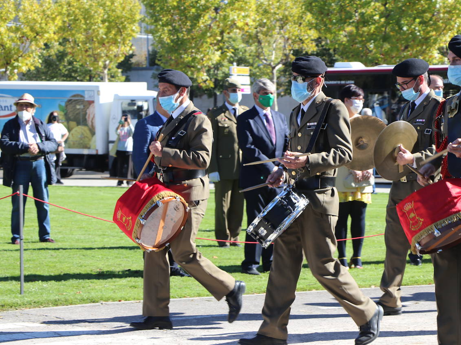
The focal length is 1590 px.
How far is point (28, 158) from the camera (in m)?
21.047
